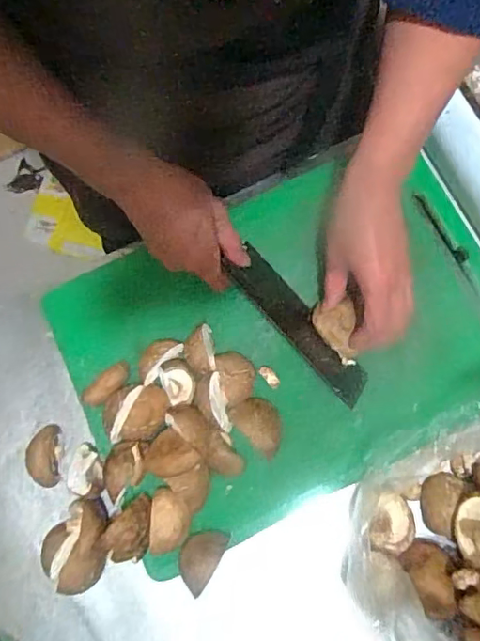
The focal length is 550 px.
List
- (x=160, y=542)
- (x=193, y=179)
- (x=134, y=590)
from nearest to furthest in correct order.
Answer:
(x=193, y=179)
(x=160, y=542)
(x=134, y=590)

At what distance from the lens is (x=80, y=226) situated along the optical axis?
153.8 centimetres

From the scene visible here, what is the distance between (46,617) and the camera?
574 mm

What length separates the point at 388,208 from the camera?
1.567 feet

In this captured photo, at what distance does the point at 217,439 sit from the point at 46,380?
0.670 ft

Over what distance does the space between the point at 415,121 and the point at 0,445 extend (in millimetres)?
531

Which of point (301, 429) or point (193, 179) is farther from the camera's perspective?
point (301, 429)

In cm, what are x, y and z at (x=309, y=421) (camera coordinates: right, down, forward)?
(7.4, 10.5, 59.1)

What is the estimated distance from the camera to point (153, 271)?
63.6cm

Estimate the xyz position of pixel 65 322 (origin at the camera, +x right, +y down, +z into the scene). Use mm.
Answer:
(-190, 0, 602)

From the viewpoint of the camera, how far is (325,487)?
56.8 cm

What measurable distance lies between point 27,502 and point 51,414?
9.0cm

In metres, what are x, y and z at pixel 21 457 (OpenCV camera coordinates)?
(-0.235, 0.144, 0.607)

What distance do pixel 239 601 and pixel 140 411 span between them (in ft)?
0.787

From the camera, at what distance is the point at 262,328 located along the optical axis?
2.000 ft

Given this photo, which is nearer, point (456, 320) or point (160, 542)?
point (160, 542)

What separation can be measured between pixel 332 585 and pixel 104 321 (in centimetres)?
37.8

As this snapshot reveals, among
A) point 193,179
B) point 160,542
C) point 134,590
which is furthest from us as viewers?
point 134,590

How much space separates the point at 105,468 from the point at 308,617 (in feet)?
0.872

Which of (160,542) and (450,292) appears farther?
(450,292)

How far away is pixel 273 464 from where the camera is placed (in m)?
0.582

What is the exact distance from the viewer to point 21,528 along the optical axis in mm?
594

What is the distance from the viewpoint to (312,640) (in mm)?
592
